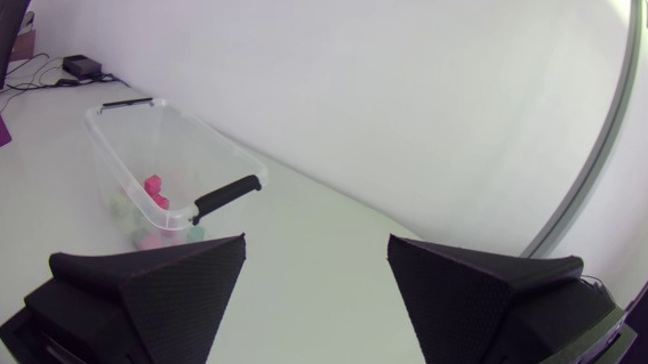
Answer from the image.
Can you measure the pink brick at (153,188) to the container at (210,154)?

155 mm.

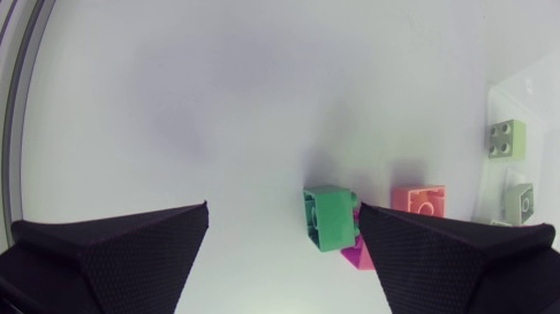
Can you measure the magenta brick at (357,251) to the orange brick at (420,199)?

54 mm.

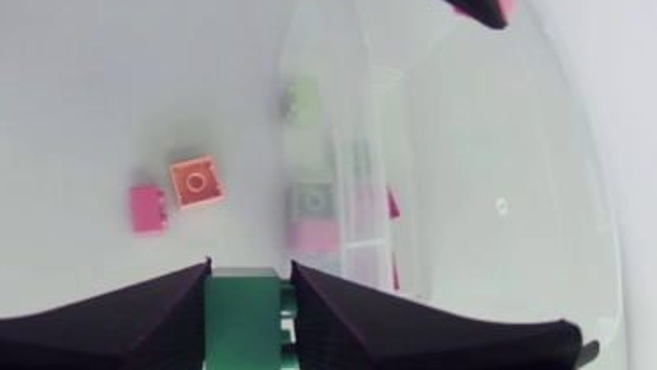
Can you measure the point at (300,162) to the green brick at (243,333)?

231 mm.

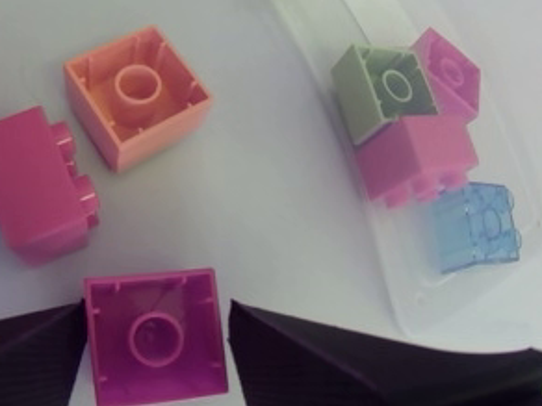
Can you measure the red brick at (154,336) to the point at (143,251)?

26 mm.

